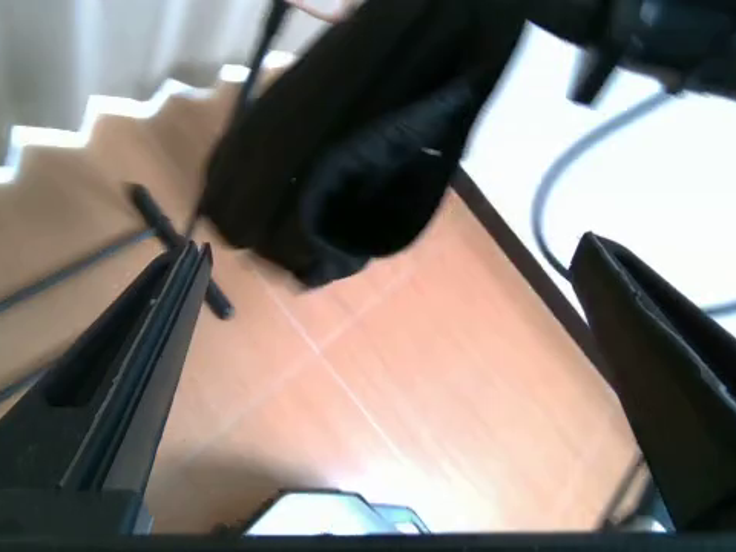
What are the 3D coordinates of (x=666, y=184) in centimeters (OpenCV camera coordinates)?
(81.6, -25.1, 140.0)

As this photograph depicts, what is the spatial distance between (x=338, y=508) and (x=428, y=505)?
455mm

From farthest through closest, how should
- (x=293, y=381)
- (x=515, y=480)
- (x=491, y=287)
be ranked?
(x=491, y=287), (x=515, y=480), (x=293, y=381)

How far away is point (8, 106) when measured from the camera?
3.333 feet

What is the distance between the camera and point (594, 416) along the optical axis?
5.669ft

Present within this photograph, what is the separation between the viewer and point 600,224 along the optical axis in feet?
5.172

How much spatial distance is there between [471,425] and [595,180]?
81.1 centimetres

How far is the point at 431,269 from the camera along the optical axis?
163.8 cm

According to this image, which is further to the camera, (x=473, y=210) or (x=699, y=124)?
(x=473, y=210)

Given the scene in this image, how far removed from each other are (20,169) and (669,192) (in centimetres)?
166.0

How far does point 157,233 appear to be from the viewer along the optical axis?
1.234 meters

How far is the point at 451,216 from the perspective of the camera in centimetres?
177.6

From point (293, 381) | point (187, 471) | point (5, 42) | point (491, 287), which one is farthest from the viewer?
point (491, 287)

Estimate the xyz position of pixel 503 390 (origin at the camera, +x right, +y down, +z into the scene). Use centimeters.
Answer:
(42.2, 35.6, 159.1)

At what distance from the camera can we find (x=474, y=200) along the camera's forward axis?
5.925 feet

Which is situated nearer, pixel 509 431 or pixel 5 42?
pixel 5 42

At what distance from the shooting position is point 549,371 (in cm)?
171.3

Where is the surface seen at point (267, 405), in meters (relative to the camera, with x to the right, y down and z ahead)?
(-0.245, 0.314, 1.220)

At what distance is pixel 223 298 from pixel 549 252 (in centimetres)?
110.3

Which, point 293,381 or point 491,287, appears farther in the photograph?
point 491,287

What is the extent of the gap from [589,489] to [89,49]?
1.796 meters

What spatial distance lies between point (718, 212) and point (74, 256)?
162.7 cm

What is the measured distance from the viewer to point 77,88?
41.28 inches
